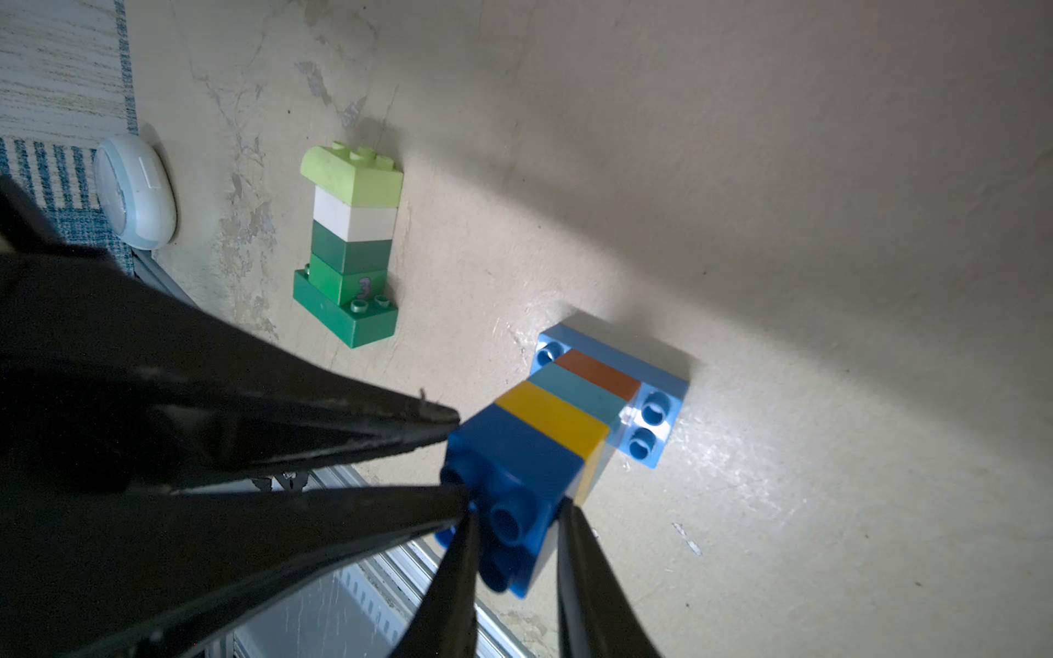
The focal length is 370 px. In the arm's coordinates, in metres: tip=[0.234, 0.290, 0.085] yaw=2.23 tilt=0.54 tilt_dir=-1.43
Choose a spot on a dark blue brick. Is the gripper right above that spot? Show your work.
Dark blue brick: pixel (513, 455)
Spot straight below the gripper: (523, 536)
Offset right in the picture ≈ -0.003 m
Offset up in the picture ≈ 0.020 m
Picture right, in the arm's axes = (cos(yaw), sin(yaw)) = (cos(2.23), sin(2.23)) = (-0.612, 0.790)
Picture up, in the arm's axes = (-sin(yaw), cos(yaw)) = (-0.790, -0.612)
Move = offset right × picture right + offset up × picture up = -0.003 × (-0.612, 0.790) + 0.020 × (-0.790, -0.612) = (-0.014, -0.015) m
Target = tip + move = (0.234, 0.290) + (-0.014, -0.015) = (0.220, 0.275) m
Length of the move = √((-0.014)² + (-0.015)²) = 0.021 m
Lined up (within 0.02 m)? 0.021 ≥ 0.02, so no
